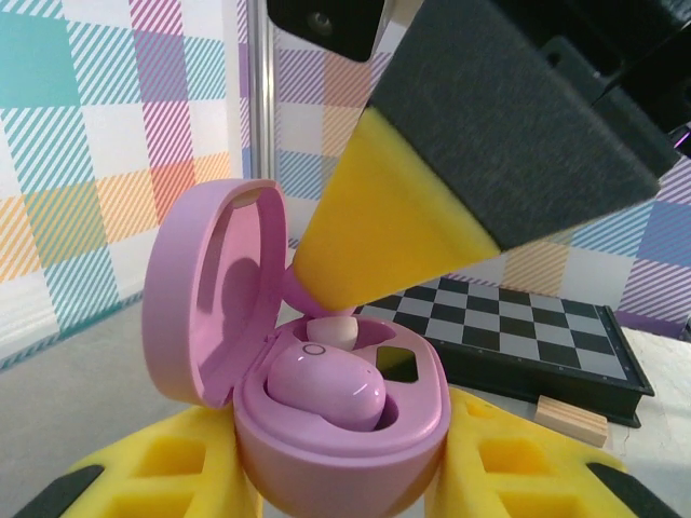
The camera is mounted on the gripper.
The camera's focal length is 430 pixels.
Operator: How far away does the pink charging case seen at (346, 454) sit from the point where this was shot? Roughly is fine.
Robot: 6 cm
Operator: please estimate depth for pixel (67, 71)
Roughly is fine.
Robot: 47 cm
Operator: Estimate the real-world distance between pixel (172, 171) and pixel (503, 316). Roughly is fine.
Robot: 51 cm
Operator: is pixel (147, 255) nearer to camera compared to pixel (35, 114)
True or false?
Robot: false
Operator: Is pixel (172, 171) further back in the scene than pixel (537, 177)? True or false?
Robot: true
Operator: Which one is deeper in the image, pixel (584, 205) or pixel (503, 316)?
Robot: pixel (503, 316)
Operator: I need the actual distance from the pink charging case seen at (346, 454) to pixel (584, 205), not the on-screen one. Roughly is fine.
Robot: 6 cm
